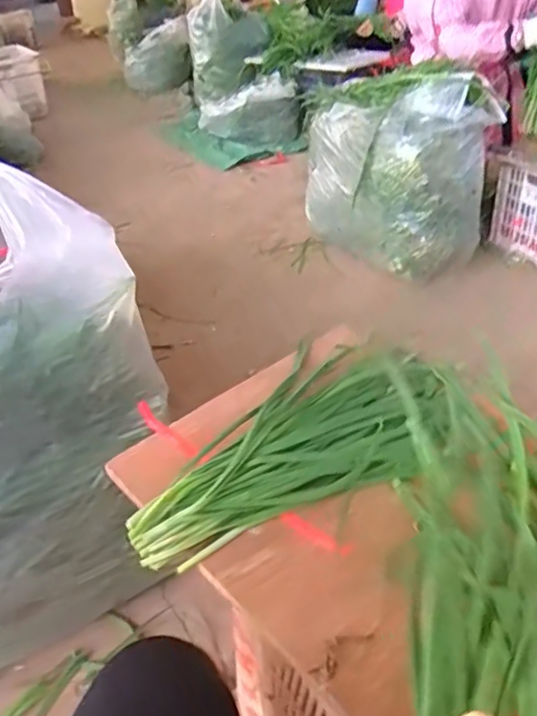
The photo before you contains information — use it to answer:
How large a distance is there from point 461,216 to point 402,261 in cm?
19.4

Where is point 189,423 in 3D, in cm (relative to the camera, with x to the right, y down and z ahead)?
(-9.7, 8.0, 73.7)

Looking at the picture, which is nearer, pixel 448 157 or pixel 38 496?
pixel 38 496

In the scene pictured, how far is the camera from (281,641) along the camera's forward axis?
1.667 ft

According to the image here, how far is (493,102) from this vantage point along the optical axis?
153.7 centimetres

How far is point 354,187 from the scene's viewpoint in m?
1.723

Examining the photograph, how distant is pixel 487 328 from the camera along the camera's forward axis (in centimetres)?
143.2

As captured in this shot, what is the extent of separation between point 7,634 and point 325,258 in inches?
55.51

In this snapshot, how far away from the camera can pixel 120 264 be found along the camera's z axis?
0.856 m

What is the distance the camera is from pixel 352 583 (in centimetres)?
52.8

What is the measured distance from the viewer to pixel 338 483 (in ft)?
1.981

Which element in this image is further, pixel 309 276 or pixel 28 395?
pixel 309 276

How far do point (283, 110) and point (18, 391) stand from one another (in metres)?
2.325

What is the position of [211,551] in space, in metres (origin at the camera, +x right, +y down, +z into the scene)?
(-0.054, 0.185, 0.569)

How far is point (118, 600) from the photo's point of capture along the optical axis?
919 millimetres

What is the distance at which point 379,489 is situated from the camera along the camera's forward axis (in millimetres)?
616

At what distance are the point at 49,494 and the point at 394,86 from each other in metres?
1.358

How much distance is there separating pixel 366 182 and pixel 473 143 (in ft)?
0.928

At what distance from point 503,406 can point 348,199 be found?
4.562ft

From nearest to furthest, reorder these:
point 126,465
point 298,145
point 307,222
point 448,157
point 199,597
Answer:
point 126,465 → point 199,597 → point 448,157 → point 307,222 → point 298,145

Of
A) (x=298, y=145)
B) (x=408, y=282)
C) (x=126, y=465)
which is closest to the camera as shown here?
(x=126, y=465)

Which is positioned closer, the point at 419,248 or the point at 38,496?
the point at 38,496

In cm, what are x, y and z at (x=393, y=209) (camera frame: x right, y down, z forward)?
(33.7, -40.1, 164.0)
